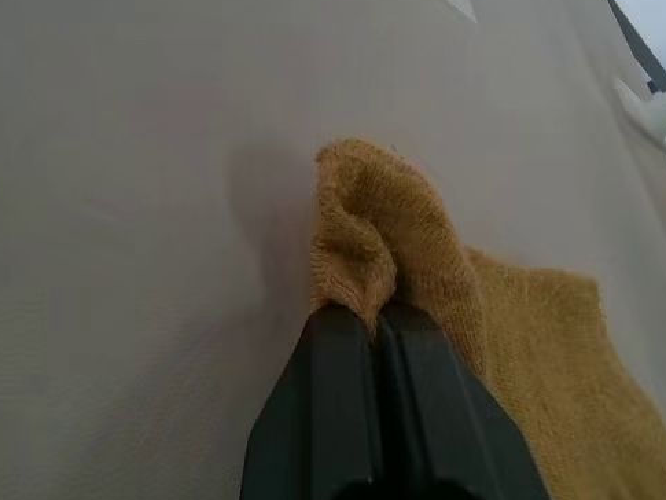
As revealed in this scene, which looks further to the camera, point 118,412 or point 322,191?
point 322,191

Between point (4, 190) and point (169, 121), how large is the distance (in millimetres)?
34

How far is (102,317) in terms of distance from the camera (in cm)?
7.9

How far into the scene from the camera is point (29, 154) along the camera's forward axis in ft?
0.269

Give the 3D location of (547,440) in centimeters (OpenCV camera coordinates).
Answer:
(5.6, 5.0, 14.0)

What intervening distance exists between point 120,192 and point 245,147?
0.029m

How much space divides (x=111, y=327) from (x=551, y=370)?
0.419 feet

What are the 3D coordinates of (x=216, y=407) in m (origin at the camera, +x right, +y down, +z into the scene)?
(-0.018, 0.025, 0.084)

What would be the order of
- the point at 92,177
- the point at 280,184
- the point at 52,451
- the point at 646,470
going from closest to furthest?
the point at 52,451 < the point at 92,177 < the point at 280,184 < the point at 646,470

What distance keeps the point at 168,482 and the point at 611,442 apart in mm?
137

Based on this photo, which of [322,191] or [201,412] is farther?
[322,191]

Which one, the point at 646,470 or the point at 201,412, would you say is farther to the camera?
the point at 646,470

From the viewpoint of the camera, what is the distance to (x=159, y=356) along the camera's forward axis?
8.2cm

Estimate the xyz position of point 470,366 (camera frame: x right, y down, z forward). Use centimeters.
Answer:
(2.6, 2.2, 10.4)

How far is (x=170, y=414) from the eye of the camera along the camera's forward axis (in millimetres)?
79

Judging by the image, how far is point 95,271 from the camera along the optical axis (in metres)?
0.081

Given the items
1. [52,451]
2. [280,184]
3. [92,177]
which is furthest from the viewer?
[280,184]

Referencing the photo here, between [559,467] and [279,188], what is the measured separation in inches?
3.97

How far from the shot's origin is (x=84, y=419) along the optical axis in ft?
0.233

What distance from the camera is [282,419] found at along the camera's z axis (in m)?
0.072

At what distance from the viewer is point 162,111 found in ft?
0.335

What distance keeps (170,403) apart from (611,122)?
455 mm

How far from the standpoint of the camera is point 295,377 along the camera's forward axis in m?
0.078
